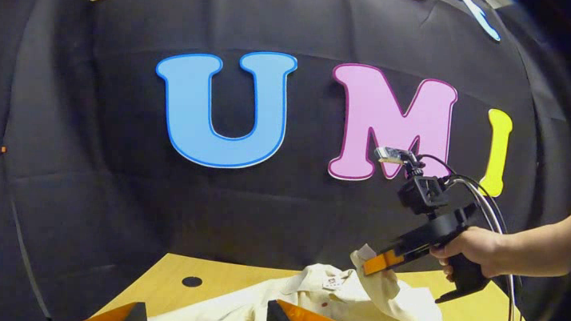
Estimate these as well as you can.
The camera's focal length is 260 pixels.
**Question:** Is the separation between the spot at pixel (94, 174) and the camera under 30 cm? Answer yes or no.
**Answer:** no

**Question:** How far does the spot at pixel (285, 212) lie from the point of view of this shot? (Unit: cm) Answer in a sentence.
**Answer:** From the lens, the spot at pixel (285, 212) is about 65.9 cm away.

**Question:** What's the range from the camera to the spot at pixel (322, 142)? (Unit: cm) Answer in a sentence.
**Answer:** Along the camera's viewing axis, the spot at pixel (322, 142) is 61.1 cm out.

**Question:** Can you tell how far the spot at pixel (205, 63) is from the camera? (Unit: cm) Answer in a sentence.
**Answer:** The spot at pixel (205, 63) is at a depth of 56.1 cm.

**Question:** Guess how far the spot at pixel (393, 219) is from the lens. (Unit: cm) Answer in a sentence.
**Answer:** Relative to the camera, the spot at pixel (393, 219) sits at a depth of 66.4 cm.

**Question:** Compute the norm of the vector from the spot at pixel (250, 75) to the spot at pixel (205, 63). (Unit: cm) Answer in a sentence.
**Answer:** Measured point to point, the spot at pixel (250, 75) and the spot at pixel (205, 63) are 11.6 cm apart.

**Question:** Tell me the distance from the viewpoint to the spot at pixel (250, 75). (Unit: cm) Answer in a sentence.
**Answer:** The depth of the spot at pixel (250, 75) is 57.5 cm.

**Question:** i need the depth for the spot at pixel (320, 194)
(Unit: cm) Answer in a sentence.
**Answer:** The z-distance from the camera to the spot at pixel (320, 194) is 64.5 cm.

